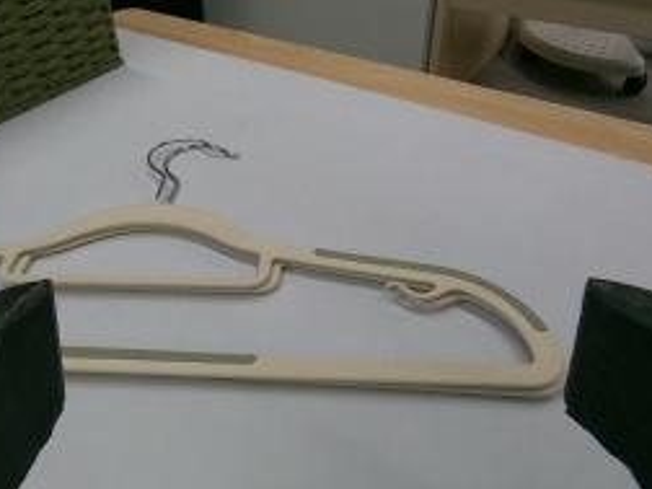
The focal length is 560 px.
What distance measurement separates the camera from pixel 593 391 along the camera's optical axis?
0.09 m

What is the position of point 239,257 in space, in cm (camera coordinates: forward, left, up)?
(31.7, 5.0, -0.8)

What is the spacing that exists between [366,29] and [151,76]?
1.17 metres

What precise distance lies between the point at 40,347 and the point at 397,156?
1.102 ft

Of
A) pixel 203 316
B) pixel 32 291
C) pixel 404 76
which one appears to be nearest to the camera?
pixel 32 291

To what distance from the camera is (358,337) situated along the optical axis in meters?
0.27

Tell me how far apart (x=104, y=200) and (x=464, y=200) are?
23.0cm

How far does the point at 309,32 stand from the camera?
1636 millimetres

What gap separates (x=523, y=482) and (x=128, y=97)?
41.3cm

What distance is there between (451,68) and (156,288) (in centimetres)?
149.0

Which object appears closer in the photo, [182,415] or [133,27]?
[182,415]

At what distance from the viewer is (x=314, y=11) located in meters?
1.59

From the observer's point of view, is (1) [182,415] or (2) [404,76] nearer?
(1) [182,415]

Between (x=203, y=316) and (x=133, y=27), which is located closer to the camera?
(x=203, y=316)

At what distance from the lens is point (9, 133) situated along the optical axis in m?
0.43

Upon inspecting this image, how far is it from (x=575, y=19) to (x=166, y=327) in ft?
4.46

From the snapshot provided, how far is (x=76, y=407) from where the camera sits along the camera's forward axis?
23.7cm

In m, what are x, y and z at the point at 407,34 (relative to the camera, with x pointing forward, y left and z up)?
(1.516, -0.207, 0.544)

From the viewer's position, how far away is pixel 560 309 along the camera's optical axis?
0.29 meters

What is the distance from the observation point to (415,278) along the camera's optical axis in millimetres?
297

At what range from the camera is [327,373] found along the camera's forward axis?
251 mm

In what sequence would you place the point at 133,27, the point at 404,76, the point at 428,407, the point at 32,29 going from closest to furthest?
the point at 428,407 → the point at 32,29 → the point at 404,76 → the point at 133,27

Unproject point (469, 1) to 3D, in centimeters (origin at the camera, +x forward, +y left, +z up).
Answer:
(143.5, -34.4, 59.0)
